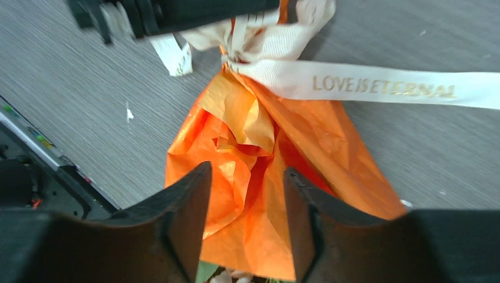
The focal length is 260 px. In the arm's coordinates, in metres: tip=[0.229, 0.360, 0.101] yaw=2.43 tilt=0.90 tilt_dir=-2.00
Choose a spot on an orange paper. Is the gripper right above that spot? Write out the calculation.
Orange paper: at (257, 132)
Spot straight below the gripper: (260, 165)
Offset right in the image ≈ 0.000 m
Offset up in the image ≈ 0.023 m
Image right, in the arm's axes = (cos(yaw), sin(yaw)) = (cos(2.43), sin(2.43)) = (-0.757, 0.653)
Image up, in the arm's axes = (-sin(yaw), cos(yaw)) = (-0.653, -0.757)
Move = offset right × image right + offset up × image up = 0.000 × (-0.757, 0.653) + 0.023 × (-0.653, -0.757) = (-0.015, -0.017) m
Goal = tip + move = (0.229, 0.360) + (-0.015, -0.017) = (0.214, 0.343) m
Distance to move = √((-0.015)² + (-0.017)²) = 0.023 m
Lined up (within 0.02 m)? 0.023 ≥ 0.02, so no
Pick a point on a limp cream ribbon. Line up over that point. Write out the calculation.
Limp cream ribbon: at (265, 44)
Spot straight below the gripper: (260, 165)
Offset right in the image ≈ 0.004 m
Offset up in the image ≈ 0.081 m
Image right, in the arm's axes = (cos(yaw), sin(yaw)) = (cos(2.43), sin(2.43)) = (-0.757, 0.653)
Image up, in the arm's axes = (-sin(yaw), cos(yaw)) = (-0.653, -0.757)
Move = offset right × image right + offset up × image up = 0.004 × (-0.757, 0.653) + 0.081 × (-0.653, -0.757) = (-0.056, -0.059) m
Goal = tip + move = (0.229, 0.360) + (-0.056, -0.059) = (0.173, 0.301) m
Distance to move = √((-0.056)² + (-0.059)²) = 0.081 m
Already lined up (within 0.02 m)? 0.081 ≥ 0.02, so no
